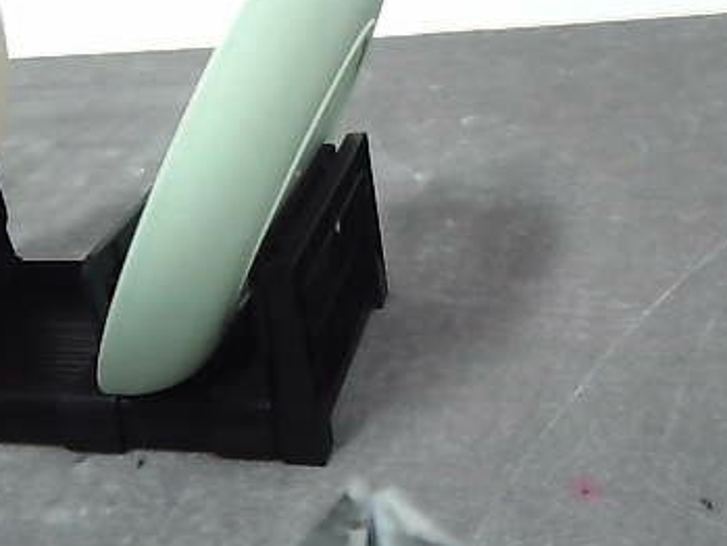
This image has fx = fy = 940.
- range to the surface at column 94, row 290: 322 mm
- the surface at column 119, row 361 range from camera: 281 mm
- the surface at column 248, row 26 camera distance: 249 mm
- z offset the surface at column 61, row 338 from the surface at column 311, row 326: 97 mm
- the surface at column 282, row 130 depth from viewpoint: 262 mm
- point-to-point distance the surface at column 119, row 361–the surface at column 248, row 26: 106 mm
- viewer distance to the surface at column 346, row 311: 374 mm
